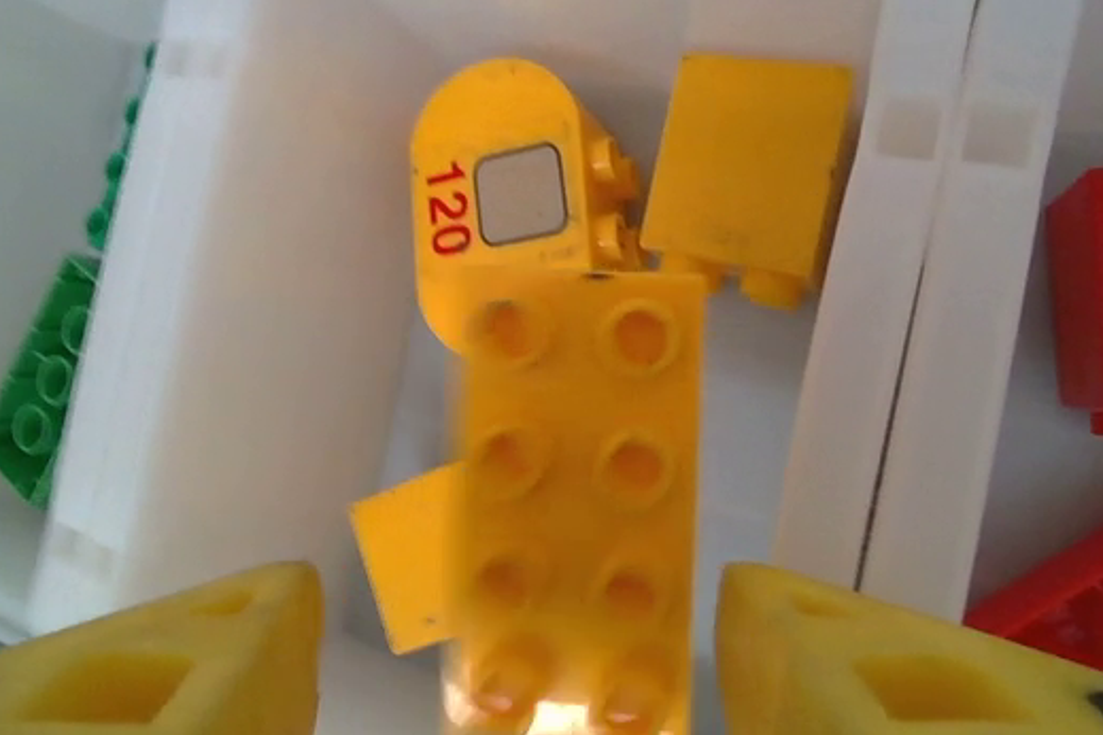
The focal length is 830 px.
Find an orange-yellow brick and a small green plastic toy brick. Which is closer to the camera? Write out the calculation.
Orange-yellow brick: at (581, 415), depth ≈ 10.3 cm
Small green plastic toy brick: at (24, 425), depth ≈ 23.1 cm
Compare the depths: 10.3 < 23.1
Closer to the camera: orange-yellow brick
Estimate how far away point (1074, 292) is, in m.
0.139
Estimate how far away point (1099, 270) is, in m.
0.128
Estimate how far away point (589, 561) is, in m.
0.101
